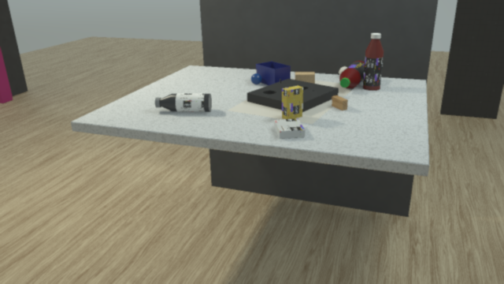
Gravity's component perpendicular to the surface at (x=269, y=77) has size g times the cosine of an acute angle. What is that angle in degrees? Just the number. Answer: 90
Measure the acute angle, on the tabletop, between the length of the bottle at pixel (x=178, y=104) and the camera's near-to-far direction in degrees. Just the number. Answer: 85
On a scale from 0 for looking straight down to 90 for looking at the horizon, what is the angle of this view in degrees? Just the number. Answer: 67
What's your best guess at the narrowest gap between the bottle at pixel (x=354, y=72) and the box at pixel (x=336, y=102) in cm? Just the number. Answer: 13.0
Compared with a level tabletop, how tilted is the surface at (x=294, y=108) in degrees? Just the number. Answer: 90
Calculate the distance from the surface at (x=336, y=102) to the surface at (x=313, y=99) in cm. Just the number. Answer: 6.8
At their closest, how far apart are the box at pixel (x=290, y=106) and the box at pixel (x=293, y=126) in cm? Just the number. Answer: 4.4
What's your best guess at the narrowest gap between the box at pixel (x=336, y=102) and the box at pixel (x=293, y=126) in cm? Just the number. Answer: 18.0
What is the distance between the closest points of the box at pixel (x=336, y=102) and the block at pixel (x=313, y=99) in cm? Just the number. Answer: 3.5
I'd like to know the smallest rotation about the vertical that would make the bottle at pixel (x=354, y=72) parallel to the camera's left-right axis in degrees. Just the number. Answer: 63
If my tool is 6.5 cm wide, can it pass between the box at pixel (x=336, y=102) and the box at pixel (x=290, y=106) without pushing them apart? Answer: yes
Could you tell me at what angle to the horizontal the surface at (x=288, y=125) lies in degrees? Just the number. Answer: 0
